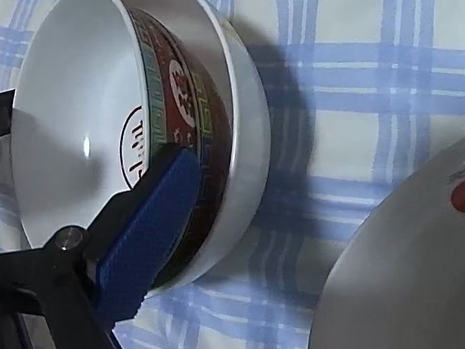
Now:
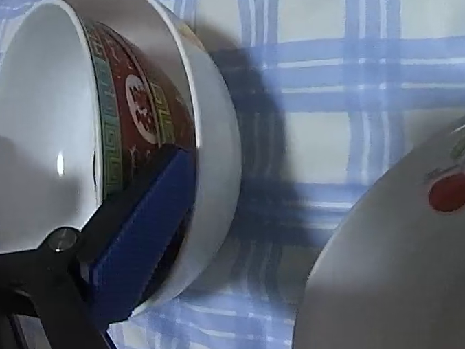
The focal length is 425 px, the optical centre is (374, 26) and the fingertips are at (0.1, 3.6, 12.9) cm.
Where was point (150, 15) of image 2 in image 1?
[192, 7]
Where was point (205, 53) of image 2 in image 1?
[242, 48]
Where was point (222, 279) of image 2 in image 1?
[240, 267]
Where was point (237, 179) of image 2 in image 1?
[264, 171]
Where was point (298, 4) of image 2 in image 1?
[336, 8]
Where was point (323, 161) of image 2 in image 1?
[351, 158]
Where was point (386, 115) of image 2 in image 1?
[414, 119]
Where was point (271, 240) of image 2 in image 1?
[292, 231]
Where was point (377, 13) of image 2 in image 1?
[411, 22]
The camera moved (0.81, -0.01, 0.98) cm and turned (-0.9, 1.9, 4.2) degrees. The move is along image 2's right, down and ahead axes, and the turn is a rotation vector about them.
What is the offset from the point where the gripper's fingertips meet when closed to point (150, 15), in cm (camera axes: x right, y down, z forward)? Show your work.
In image 1: (192, 7)
Lens distortion: too large to triangulate
Estimated depth ≈ 14.1 cm
Right of the camera ≈ -8.2 cm
Down from the camera ≈ -0.4 cm
Offset = (right, down, depth) − fingertips = (-8.2, -0.4, 14.1) − (0.1, 3.6, 12.9) = (-8.3, -4.0, 1.2) cm
If I closed now, would that point be between the fingertips? no
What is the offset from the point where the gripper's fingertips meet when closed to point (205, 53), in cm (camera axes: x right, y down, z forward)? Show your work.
In image 1: (242, 48)
Lens distortion: too large to triangulate
Estimated depth ≈ 13.9 cm
Right of the camera ≈ -5.9 cm
Down from the camera ≈ 1.0 cm
Offset = (right, down, depth) − fingertips = (-5.9, 1.0, 13.9) − (0.1, 3.6, 12.9) = (-6.0, -2.6, 1.0) cm
If I closed now, would that point be between the fingertips? no
